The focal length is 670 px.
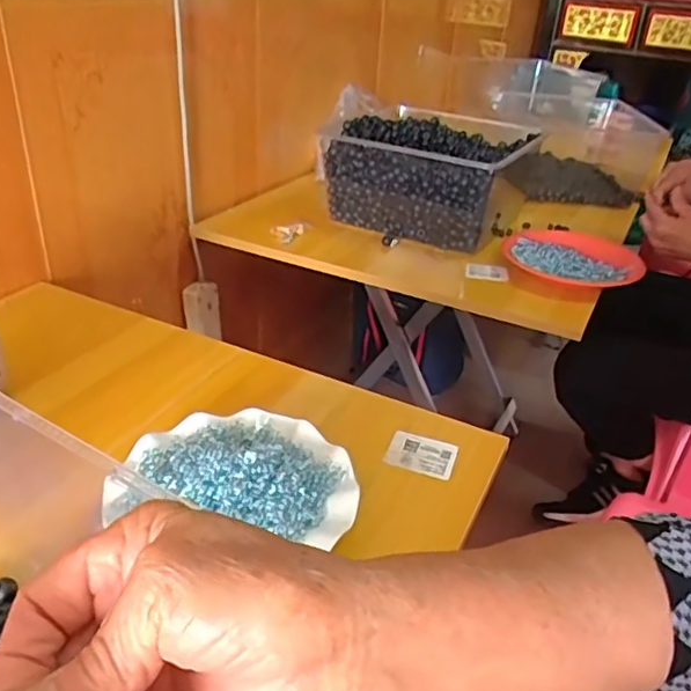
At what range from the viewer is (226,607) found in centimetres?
19.1

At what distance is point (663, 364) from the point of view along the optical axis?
1.01 meters

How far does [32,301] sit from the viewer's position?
77.3 centimetres

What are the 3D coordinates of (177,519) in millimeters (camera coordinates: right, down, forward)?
(-54, 56, 218)

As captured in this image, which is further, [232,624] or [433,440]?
[433,440]

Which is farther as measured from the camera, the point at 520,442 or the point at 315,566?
the point at 520,442

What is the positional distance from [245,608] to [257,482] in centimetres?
31.0

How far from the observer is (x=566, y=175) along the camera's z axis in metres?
1.30

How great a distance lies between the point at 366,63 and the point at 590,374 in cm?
87.3

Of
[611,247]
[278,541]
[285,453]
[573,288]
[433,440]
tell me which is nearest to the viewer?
[278,541]

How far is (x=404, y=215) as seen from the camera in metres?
1.01

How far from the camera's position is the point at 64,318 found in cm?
76.3

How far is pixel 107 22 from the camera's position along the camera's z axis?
2.642 ft

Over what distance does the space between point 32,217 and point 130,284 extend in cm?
20.6

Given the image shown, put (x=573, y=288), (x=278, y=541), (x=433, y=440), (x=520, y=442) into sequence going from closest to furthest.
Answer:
(x=278, y=541)
(x=433, y=440)
(x=573, y=288)
(x=520, y=442)

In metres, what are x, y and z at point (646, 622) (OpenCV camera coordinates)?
(0.117, 0.108, 0.256)

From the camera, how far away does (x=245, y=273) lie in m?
1.43

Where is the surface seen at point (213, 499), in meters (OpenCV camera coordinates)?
(-0.096, 0.112, 0.487)

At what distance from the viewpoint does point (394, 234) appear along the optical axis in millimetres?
1028

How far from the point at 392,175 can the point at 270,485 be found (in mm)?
616

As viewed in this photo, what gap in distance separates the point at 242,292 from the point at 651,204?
836mm

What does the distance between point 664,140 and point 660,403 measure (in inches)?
36.46

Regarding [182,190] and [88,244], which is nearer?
[88,244]
